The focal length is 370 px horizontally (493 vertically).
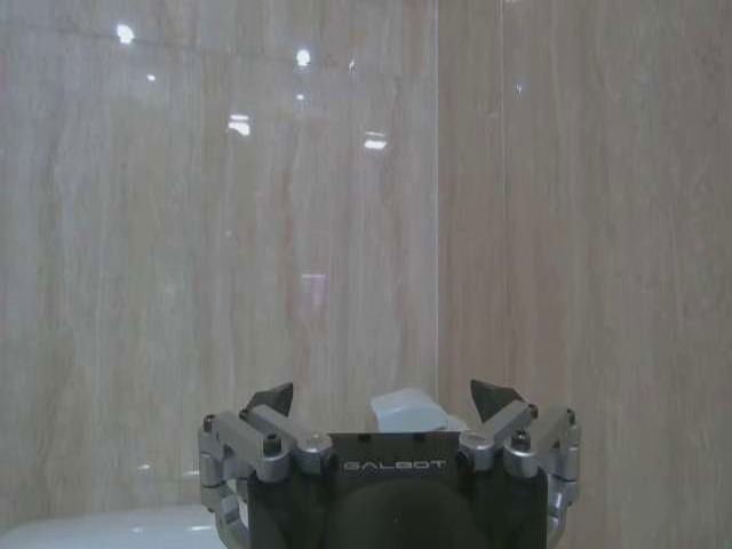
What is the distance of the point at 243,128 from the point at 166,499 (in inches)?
19.96

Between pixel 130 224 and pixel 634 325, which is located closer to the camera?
pixel 634 325

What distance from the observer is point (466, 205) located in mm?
633

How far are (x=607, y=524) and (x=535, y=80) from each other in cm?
36.7

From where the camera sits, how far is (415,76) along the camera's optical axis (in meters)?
0.763

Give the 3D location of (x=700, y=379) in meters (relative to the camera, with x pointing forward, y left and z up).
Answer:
(0.255, -0.231, -0.051)

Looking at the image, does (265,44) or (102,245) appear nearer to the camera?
(102,245)

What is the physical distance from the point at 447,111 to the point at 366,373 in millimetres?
408

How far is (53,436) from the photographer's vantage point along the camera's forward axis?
59.5 cm

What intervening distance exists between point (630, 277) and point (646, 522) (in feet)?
0.487

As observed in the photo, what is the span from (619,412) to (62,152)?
849 mm

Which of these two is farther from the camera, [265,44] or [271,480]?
[265,44]

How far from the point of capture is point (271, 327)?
67.5cm

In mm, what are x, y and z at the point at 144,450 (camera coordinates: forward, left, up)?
(620, 380, -213)

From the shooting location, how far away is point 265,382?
66.8 cm

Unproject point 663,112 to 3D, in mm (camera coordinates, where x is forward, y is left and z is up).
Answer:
(285, -229, 99)

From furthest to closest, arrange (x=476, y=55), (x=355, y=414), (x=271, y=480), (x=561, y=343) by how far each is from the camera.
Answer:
(x=355, y=414), (x=476, y=55), (x=561, y=343), (x=271, y=480)

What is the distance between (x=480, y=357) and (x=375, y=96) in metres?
0.435

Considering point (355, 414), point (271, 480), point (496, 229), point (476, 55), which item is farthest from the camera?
point (355, 414)

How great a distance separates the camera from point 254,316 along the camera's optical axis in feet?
2.204

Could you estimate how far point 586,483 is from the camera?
35.5cm

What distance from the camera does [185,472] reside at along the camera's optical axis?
24.75 inches

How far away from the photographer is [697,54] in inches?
10.36
